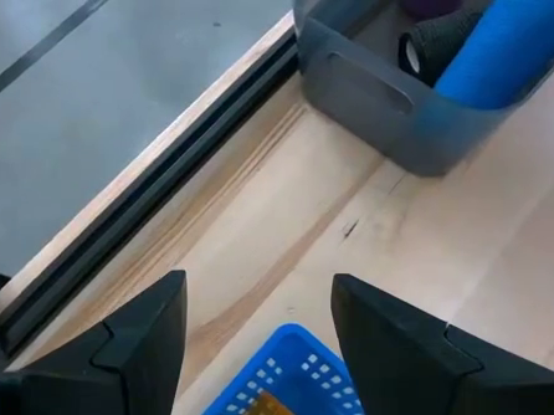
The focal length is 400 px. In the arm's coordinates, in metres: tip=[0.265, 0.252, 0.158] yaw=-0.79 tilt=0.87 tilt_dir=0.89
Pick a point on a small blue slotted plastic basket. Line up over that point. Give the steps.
Small blue slotted plastic basket: pixel (296, 368)
Spot straight below the gripper: (271, 363)
Error right in the picture ~ 0.013 m
Error up in the picture ~ 0.003 m
Picture right, in the arm's axes = (cos(yaw), sin(yaw)) = (cos(-0.79), sin(-0.79)) = (0.704, -0.710)
Picture up, in the arm's axes = (-sin(yaw), cos(yaw)) = (0.710, 0.704)
Move = error right * picture right + error up * picture up = 0.013 * (0.704, -0.710) + 0.003 * (0.710, 0.704) = (0.011, -0.007) m
Target = tip + move = (0.265, 0.252) + (0.011, -0.007) = (0.276, 0.245) m
Distance to move = sqrt(0.011**2 + (-0.007)**2) = 0.013 m
Lined up already (within 0.02 m)? 0.013 < 0.02, so yes
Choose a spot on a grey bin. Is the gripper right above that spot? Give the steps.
Grey bin: pixel (425, 131)
Spot straight below the gripper: (271, 363)
Error right in the picture ~ 0.093 m
Error up in the picture ~ 0.118 m
Picture right, in the arm's axes = (cos(yaw), sin(yaw)) = (cos(-0.79), sin(-0.79)) = (0.704, -0.710)
Picture up, in the arm's axes = (-sin(yaw), cos(yaw)) = (0.710, 0.704)
Move = error right * picture right + error up * picture up = 0.093 * (0.704, -0.710) + 0.118 * (0.710, 0.704) = (0.149, 0.017) m
Target = tip + move = (0.265, 0.252) + (0.149, 0.017) = (0.414, 0.269) m
Distance to move = sqrt(0.149**2 + 0.017**2) = 0.150 m
Lined up (within 0.02 m)? 0.150 >= 0.02, so no
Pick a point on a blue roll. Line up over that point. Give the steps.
Blue roll: pixel (527, 30)
Spot straight below the gripper: (271, 363)
Error right in the picture ~ 0.151 m
Error up in the picture ~ 0.162 m
Picture right, in the arm's axes = (cos(yaw), sin(yaw)) = (cos(-0.79), sin(-0.79)) = (0.704, -0.710)
Picture up, in the arm's axes = (-sin(yaw), cos(yaw)) = (0.710, 0.704)
Move = error right * picture right + error up * picture up = 0.151 * (0.704, -0.710) + 0.162 * (0.710, 0.704) = (0.221, 0.007) m
Target = tip + move = (0.265, 0.252) + (0.221, 0.007) = (0.486, 0.259) m
Distance to move = sqrt(0.221**2 + 0.007**2) = 0.221 m
Lined up already (within 0.02 m)? 0.221 >= 0.02, so no
